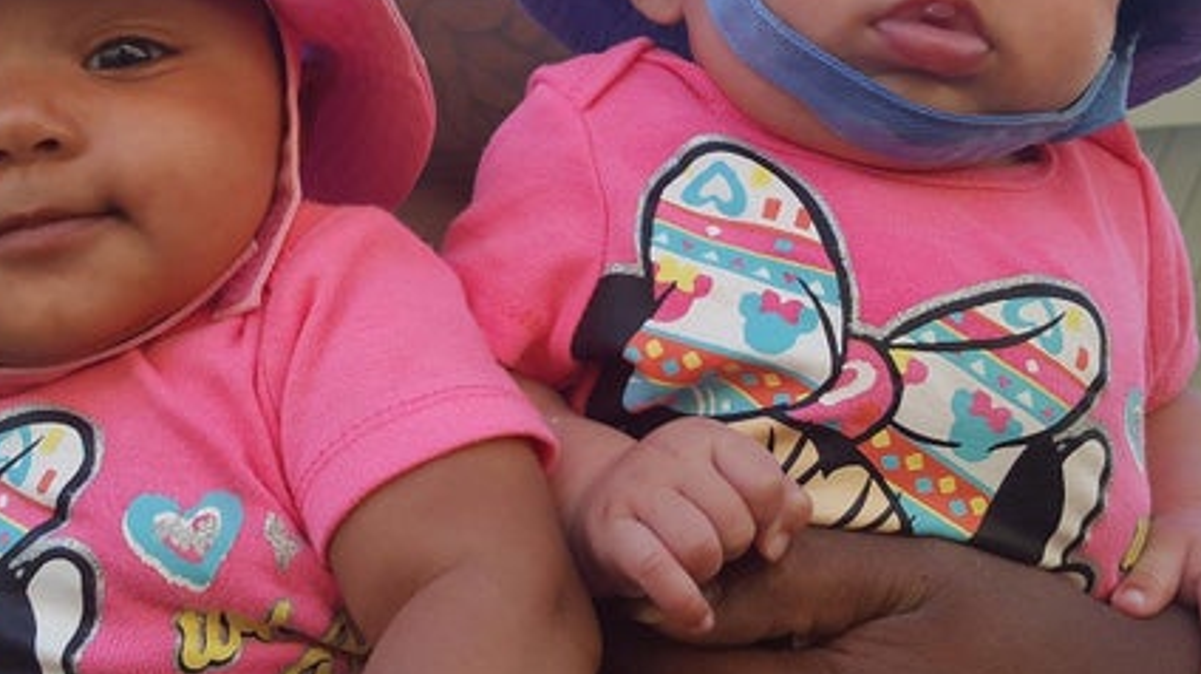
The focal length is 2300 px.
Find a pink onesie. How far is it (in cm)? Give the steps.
Pixel: (842, 307)
Edge pixels: (480, 188), (1171, 397)
Apparent size = √((1171 − 480)² + (397 − 188)²) = 722 px
Actual size ≈ 22.2 cm
Depth = focal length × actual size / apparent size = 2300 × 22.2 / 722 = 70.7 cm
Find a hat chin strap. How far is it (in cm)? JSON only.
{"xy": [848, 86], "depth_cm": 69.2}
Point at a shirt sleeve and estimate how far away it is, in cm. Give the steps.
Pixel: (533, 236)
Edge pixels: (525, 375), (542, 86)
Apparent size = √((542 − 525)² + (375 − 86)²) = 289 px
Actual size ≈ 9.1 cm
Depth = focal length × actual size / apparent size = 2300 × 9.1 / 289 = 72.4 cm
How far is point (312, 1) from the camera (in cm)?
70.0
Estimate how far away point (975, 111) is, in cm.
70.3
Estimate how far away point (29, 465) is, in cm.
66.2
